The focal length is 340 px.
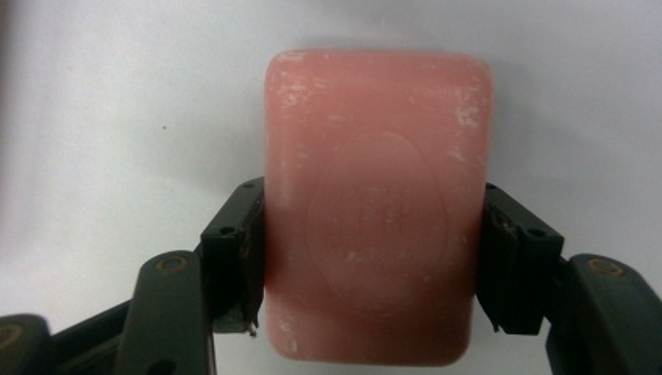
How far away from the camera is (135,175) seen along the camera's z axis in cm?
10.9

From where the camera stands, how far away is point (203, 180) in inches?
4.27

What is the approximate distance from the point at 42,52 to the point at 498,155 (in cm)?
14.3

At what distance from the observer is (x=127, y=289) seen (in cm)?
11.7

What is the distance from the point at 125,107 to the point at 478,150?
0.334 ft

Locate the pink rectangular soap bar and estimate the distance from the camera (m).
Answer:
(375,203), 0.067 m

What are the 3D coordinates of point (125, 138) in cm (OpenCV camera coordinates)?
(-6.5, -1.5, 10.7)

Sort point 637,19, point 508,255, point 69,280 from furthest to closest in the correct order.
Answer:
point 69,280, point 637,19, point 508,255

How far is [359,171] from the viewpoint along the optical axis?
0.07 meters

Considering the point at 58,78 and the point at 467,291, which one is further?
the point at 58,78

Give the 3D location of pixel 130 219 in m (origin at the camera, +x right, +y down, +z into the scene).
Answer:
(-0.066, 0.011, 0.112)

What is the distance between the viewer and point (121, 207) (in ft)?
0.36

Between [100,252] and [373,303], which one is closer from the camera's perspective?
[373,303]

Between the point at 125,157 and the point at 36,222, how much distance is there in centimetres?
4.0

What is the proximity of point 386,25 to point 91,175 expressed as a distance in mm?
104

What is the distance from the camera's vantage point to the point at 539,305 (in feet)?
0.22

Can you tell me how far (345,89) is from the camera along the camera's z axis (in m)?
0.06

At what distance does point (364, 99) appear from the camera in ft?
0.21
